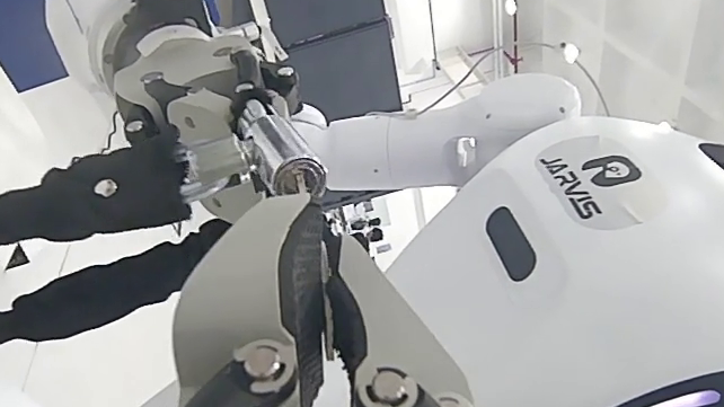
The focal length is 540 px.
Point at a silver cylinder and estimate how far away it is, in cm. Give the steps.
Location: (283, 162)
Opposite edges: (255, 171), (300, 138)
Apparent size = √((300 - 255)² + (171 - 138)²) = 56 px
Real size ≈ 1.8 cm
Depth = focal length × real size / apparent size = 540 × 1.8 / 56 = 17.4 cm
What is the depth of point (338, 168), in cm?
60.1
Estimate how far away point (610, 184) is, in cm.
34.1
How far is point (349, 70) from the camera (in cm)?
391.4
